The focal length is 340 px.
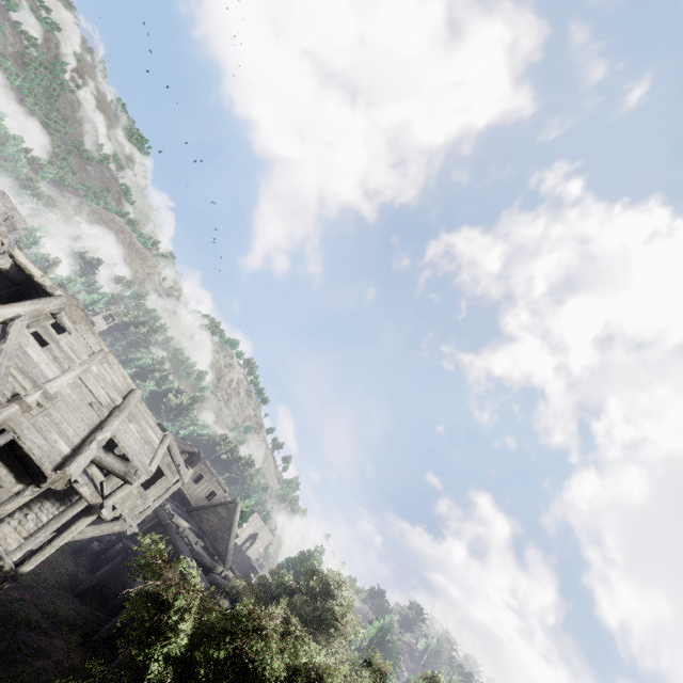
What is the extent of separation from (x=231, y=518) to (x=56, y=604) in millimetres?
9437

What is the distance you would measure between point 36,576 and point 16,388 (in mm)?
14948

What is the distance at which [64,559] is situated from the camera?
21.1 m

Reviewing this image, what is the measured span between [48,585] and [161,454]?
11.3 m

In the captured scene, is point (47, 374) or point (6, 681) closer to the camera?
point (47, 374)

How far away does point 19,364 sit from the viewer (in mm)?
9781

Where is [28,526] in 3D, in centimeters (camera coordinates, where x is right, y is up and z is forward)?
(-1158, -685, 1262)

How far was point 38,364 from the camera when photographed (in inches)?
416

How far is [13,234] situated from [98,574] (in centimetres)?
7279

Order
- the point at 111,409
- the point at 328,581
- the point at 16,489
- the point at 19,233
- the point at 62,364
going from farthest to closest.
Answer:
the point at 19,233 > the point at 328,581 > the point at 111,409 > the point at 62,364 > the point at 16,489

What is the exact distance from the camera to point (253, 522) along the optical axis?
51938 millimetres

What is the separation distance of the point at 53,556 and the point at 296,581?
15.0 meters

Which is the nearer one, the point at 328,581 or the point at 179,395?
the point at 328,581

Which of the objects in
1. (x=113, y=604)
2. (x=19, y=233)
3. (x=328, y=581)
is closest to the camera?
(x=328, y=581)

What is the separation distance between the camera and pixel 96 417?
11.8 meters

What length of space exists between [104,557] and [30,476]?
74.1 feet

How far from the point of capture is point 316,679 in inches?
282

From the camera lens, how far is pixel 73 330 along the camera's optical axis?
1716cm

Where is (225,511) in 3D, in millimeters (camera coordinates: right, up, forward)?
(-8238, -12110, 24297)

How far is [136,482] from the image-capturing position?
12.9m

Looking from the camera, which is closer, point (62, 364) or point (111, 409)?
point (62, 364)

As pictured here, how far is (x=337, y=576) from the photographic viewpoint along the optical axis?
16250 millimetres

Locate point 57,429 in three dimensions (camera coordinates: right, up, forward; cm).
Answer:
(-829, -257, 995)
